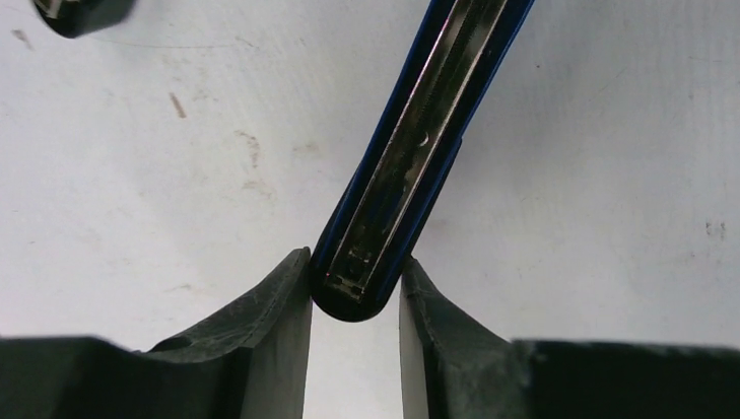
Q1. I need the actual distance from the point at (x=200, y=19) to the point at (x=118, y=102), not the on-screen one.
1. 49 millimetres 2. 170 millimetres 3. 112 millimetres 4. 74 millimetres
A1. 4

Q2. What distance is the point at (x=200, y=19) from the camera at?
1. 120 millimetres 2. 185 millimetres 3. 78 millimetres 4. 51 millimetres
A2. 2

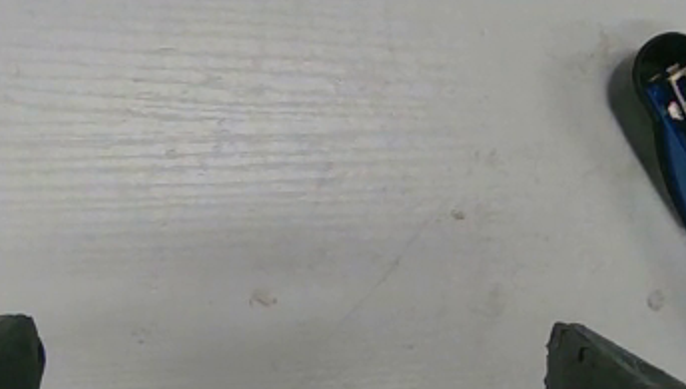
Q3. I need the actual distance from the point at (x=427, y=298) to the point at (x=357, y=348), not the on-screen one.
1. 29 millimetres 2. 49 millimetres
A3. 1

Q4. What distance is the point at (x=427, y=298) from the camera at?
1. 177 millimetres 2. 293 millimetres
A4. 2

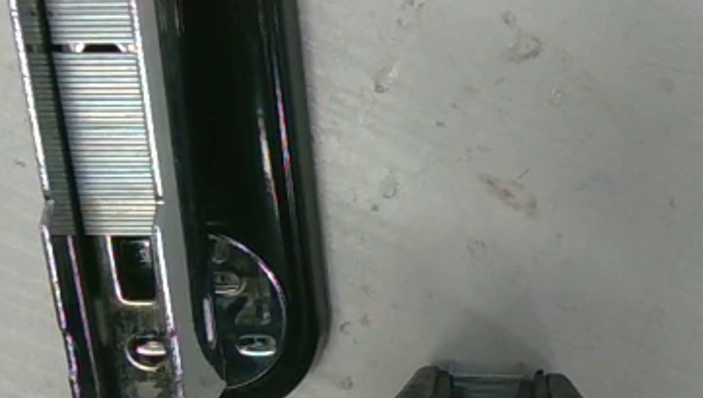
Q5. I need the actual distance from the point at (x=618, y=148) to the point at (x=645, y=202), not the on-screen one. A rough figure will do.
A5. 10 millimetres

Q6. What distance is the point at (x=536, y=127) from the camera at?
1. 74 millimetres 2. 132 millimetres 3. 234 millimetres 4. 42 millimetres
A6. 2

